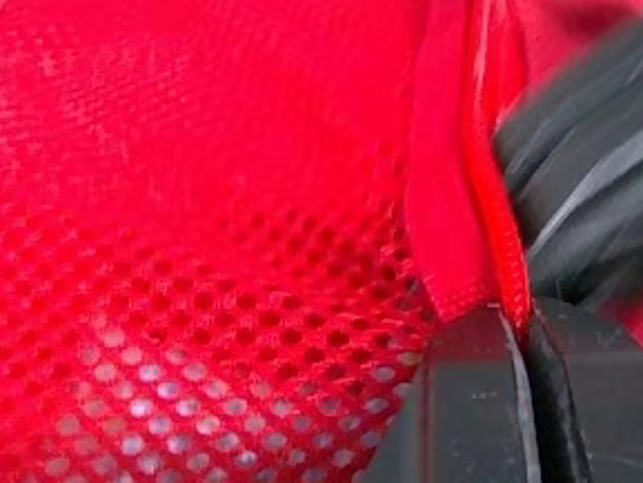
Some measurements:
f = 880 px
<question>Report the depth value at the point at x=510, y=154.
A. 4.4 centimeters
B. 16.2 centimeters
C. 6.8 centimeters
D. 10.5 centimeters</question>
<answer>D.</answer>
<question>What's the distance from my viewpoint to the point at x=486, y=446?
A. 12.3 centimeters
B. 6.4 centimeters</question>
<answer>B.</answer>
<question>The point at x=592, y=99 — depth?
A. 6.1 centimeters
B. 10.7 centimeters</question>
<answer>B.</answer>
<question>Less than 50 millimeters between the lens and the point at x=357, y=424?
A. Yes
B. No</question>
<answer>B.</answer>
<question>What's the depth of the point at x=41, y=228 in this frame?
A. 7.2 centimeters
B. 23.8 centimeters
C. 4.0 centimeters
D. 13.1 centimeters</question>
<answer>D.</answer>
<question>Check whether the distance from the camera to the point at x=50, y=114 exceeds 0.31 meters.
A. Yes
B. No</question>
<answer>B.</answer>
